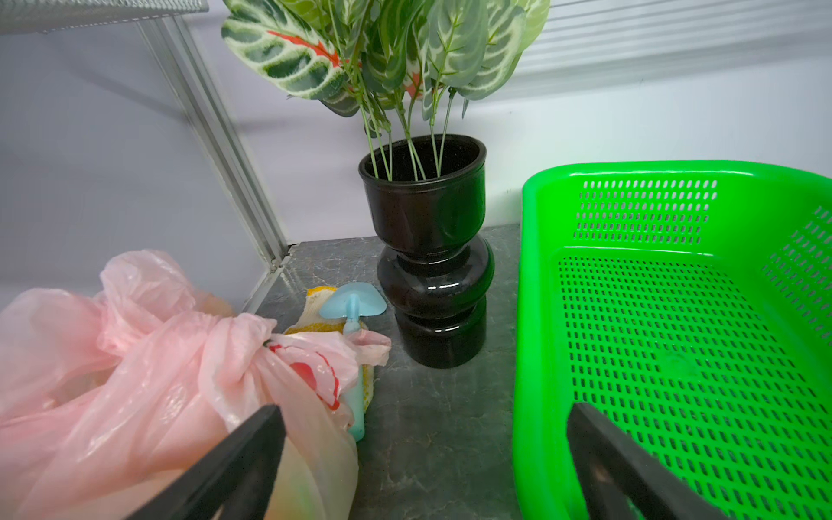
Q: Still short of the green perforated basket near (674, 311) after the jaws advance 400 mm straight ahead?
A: No
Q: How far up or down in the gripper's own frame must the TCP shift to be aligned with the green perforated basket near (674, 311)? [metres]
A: Move 0.088 m down.
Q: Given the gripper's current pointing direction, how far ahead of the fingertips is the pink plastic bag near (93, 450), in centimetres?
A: Around 1.0 cm forward.
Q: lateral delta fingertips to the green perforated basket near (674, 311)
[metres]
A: I'd say 0.252 m right.
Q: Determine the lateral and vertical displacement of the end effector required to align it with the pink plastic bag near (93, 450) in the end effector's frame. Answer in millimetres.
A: Shift 133 mm left and 31 mm down.
